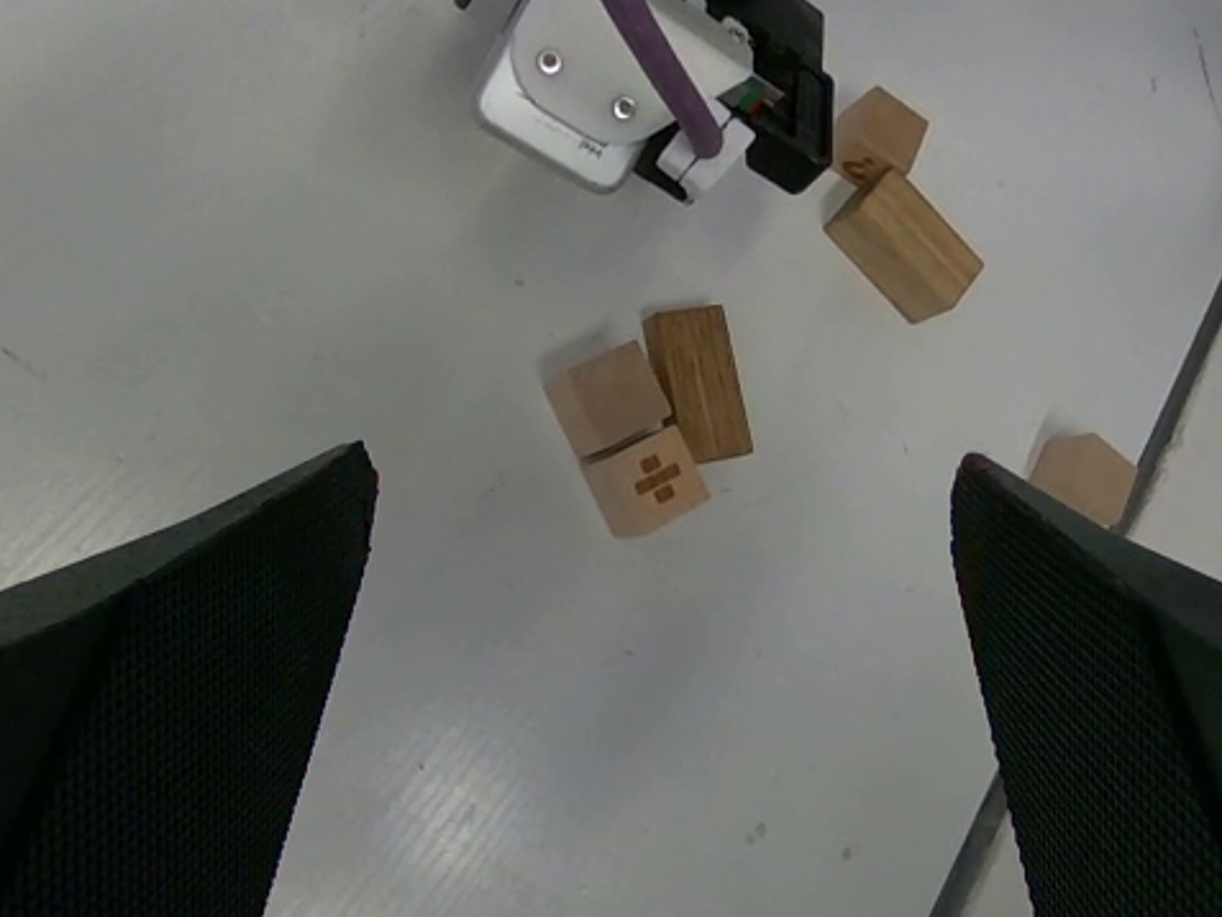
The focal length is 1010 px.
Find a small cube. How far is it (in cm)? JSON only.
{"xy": [651, 485], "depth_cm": 35.2}
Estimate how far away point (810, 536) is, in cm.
40.6
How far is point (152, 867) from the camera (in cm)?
9.1
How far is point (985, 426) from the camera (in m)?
0.453
